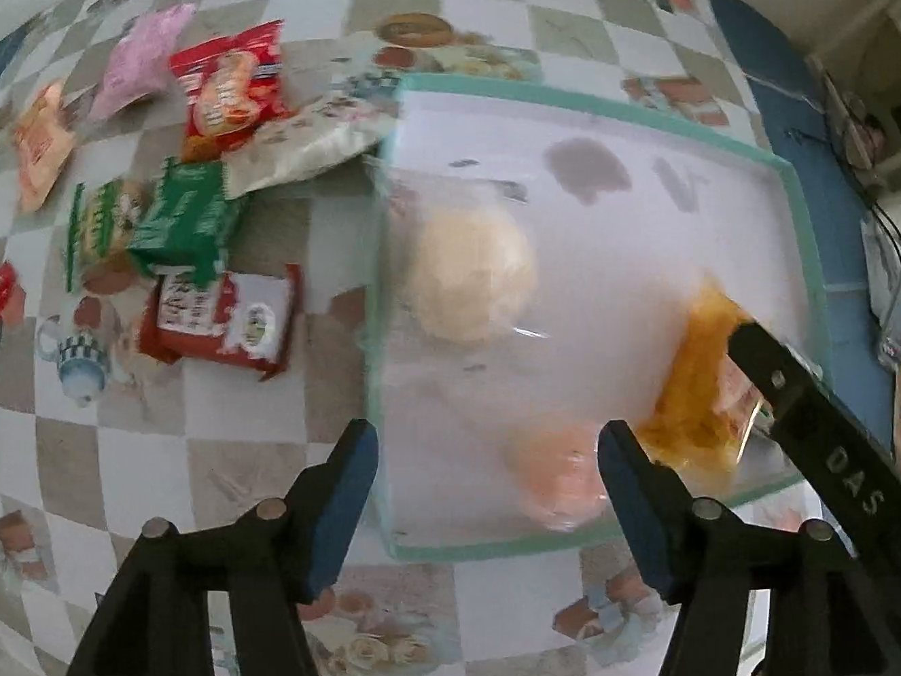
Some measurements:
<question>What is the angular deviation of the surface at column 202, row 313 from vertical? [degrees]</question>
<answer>approx. 87°</answer>
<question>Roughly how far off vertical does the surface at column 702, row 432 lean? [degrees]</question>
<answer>approx. 38°</answer>
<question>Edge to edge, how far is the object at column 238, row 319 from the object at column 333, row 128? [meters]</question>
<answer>approx. 0.030m</answer>
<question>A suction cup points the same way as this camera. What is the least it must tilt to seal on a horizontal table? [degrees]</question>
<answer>approx. 10°</answer>
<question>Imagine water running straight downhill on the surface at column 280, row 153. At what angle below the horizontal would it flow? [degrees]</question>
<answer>approx. 21°</answer>
